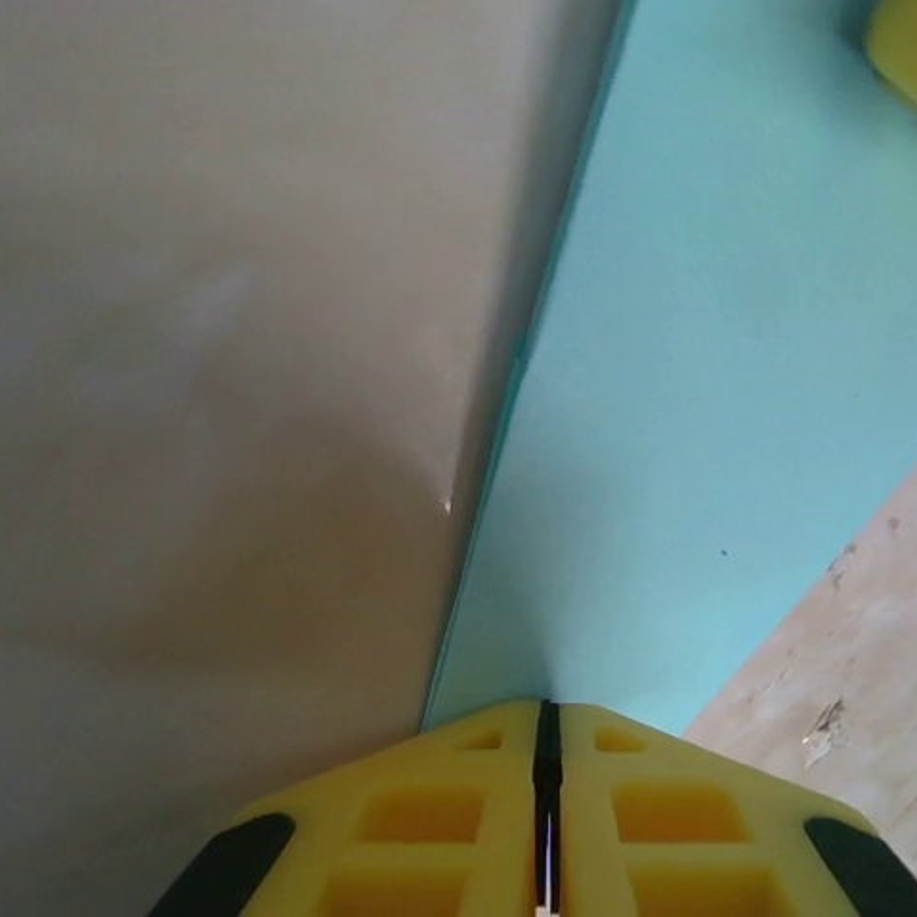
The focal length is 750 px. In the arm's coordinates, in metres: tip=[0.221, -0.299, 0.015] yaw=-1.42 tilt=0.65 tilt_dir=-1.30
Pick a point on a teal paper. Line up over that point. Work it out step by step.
Teal paper: at (782, 277)
Where the gripper would land: (537, 727)
Gap right in the image ≈ 0.036 m
Gap up in the image ≈ 0.054 m
Image right, in the arm's axes = (cos(yaw), sin(yaw)) = (cos(-1.42), sin(-1.42)) = (0.150, -0.989)
Image up, in the arm's axes = (-sin(yaw), cos(yaw)) = (0.989, 0.150)
Move = gap right × image right + gap up × image up = 0.036 × (0.150, -0.989) + 0.054 × (0.989, 0.150) = (0.059, -0.028) m
Target = tip + move = (0.221, -0.299) + (0.059, -0.028) = (0.280, -0.327) m
Length of the move = √(0.059² + (-0.028)²) = 0.065 m
Already lined up (within 0.02 m)? 0.065 ≥ 0.02, so no
